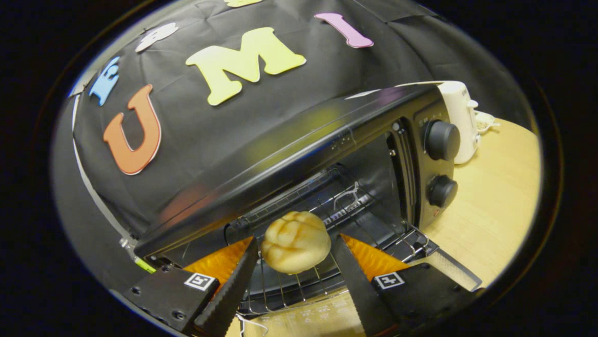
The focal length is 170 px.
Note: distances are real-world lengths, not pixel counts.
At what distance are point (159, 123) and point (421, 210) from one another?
2.195 ft

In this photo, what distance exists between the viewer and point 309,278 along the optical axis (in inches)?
6.10

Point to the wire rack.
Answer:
(293, 286)

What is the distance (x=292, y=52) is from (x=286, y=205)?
0.554 meters

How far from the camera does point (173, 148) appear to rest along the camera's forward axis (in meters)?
0.408

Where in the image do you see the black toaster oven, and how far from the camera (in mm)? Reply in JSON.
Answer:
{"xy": [293, 156], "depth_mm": 88}

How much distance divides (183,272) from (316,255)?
0.339ft

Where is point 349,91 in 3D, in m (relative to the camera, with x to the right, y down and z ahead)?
(0.172, -0.305, 0.497)

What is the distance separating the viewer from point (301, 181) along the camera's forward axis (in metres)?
0.093

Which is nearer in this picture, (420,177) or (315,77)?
(420,177)

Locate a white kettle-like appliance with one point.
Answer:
(459, 120)

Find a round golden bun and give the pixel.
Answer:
(295, 242)

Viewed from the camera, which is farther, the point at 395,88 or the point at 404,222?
the point at 404,222

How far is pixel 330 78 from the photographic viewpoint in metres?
0.476

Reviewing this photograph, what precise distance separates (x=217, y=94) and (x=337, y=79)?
39.0 centimetres

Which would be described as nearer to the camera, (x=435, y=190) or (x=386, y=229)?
(x=435, y=190)

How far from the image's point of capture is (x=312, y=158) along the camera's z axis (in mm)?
89

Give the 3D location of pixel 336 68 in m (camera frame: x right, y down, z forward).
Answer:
(0.129, -0.399, 0.472)

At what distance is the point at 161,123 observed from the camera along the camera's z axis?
1.262 feet

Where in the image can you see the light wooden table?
[498,202]

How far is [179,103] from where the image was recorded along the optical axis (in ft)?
1.294

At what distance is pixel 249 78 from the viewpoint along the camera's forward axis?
17.13 inches
